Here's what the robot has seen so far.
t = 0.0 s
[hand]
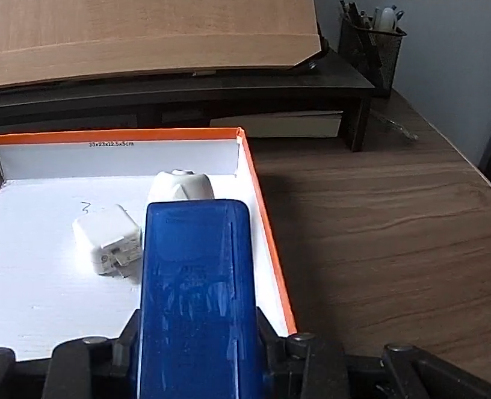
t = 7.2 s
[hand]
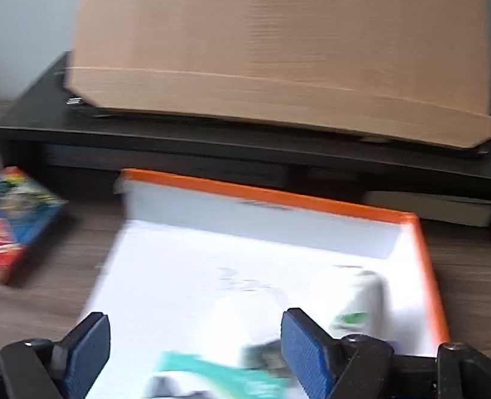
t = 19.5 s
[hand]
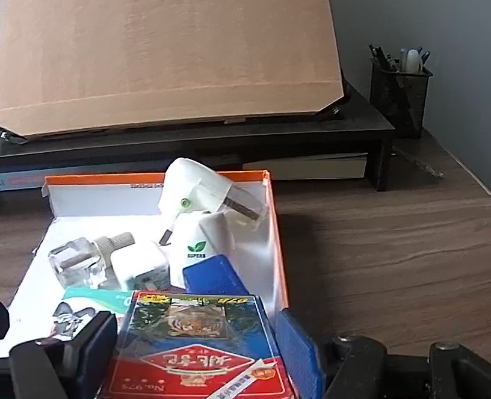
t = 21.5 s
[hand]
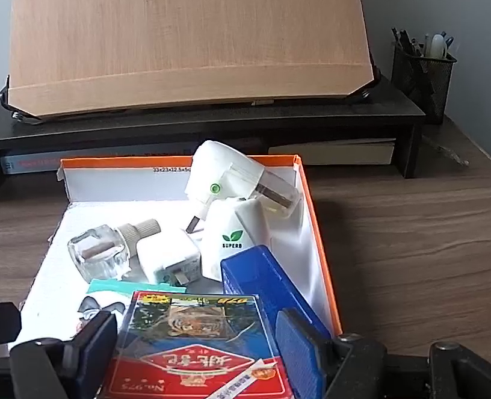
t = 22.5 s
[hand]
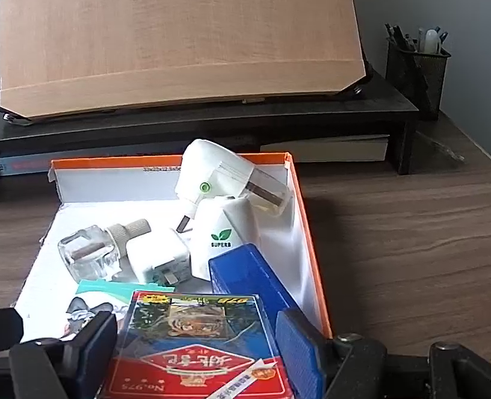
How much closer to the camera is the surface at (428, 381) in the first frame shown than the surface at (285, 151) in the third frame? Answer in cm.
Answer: 40.0 cm.
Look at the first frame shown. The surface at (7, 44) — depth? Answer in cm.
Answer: 37.4 cm.
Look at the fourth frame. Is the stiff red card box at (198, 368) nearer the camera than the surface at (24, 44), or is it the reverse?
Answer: The stiff red card box at (198, 368).
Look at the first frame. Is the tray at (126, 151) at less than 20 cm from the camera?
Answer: Nope.
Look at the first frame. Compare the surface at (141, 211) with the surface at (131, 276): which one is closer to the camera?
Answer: The surface at (131, 276).
